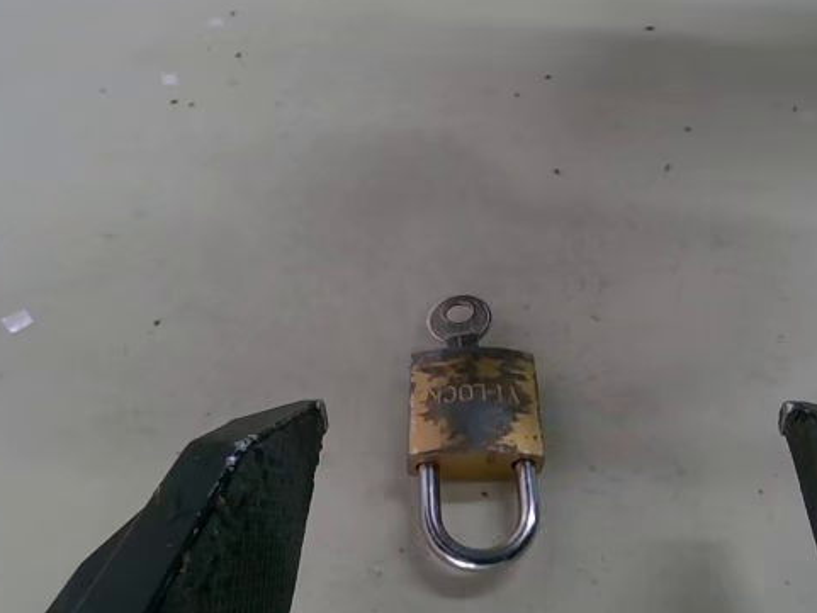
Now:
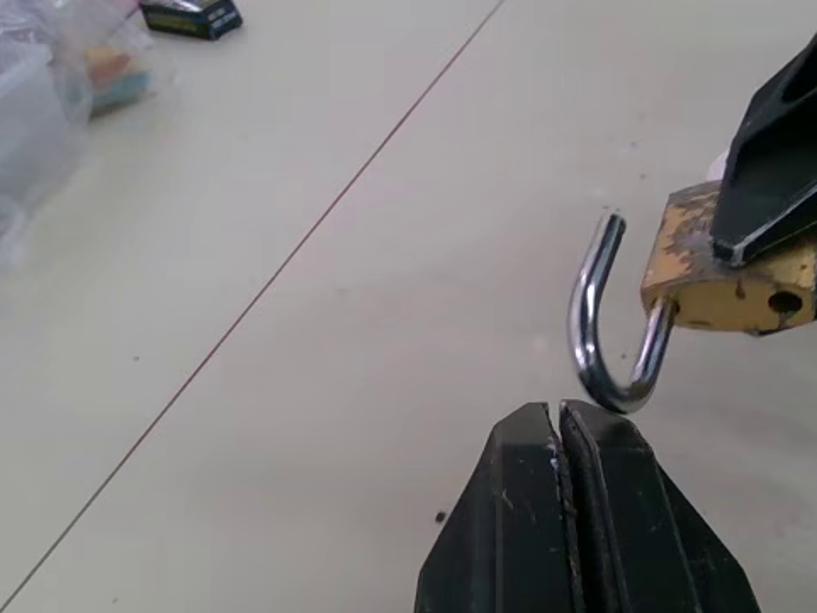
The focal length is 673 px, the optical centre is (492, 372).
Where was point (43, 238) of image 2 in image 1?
out of view
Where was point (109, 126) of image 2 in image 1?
out of view
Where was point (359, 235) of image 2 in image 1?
out of view
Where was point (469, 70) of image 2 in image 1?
out of view
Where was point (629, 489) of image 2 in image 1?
on the gripper
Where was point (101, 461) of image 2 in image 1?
out of view
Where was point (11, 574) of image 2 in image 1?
out of view
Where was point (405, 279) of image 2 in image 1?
out of view
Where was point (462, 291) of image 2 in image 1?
out of view
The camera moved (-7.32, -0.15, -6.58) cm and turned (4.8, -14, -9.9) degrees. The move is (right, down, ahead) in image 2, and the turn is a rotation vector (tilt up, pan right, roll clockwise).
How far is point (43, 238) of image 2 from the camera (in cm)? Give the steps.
Match in image 1: out of view, so can't triangulate
Depth ≈ 24.8 cm
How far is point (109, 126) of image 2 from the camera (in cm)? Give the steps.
Match in image 1: out of view, so can't triangulate
Depth ≈ 29.5 cm
